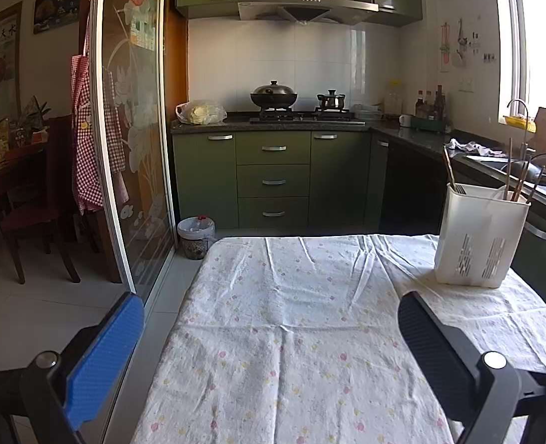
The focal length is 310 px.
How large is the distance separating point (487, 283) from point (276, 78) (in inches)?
83.94

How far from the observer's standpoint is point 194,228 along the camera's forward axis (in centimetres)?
187.7

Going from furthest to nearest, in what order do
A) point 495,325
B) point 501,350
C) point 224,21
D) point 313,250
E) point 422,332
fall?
point 224,21
point 313,250
point 495,325
point 501,350
point 422,332

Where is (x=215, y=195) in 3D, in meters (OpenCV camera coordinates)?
(-0.370, -0.168, 1.954)

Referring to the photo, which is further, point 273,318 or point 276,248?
point 276,248

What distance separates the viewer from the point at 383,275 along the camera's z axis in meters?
0.478

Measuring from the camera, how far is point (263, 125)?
70.26 inches

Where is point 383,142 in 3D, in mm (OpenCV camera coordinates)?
(638, -453, 1644)

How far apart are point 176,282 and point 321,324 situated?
1.398 m

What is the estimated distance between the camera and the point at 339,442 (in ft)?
0.740

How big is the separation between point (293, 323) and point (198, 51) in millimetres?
2251

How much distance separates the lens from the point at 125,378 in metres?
1.000

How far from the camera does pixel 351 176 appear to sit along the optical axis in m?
1.949

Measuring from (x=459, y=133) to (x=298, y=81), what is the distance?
124.0 centimetres

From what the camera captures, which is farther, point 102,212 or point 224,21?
point 224,21

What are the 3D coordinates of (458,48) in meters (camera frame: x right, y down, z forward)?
(1.178, -1.078, 1.445)

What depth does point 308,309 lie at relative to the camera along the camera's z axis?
1.348 feet

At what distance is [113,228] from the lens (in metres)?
1.053

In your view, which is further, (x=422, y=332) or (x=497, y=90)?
(x=497, y=90)

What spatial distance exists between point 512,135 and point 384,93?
1.267 metres

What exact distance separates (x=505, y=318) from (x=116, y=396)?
47.83 inches

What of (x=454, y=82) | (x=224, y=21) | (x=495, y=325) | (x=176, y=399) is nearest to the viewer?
(x=176, y=399)

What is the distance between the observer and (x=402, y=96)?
2.160 meters
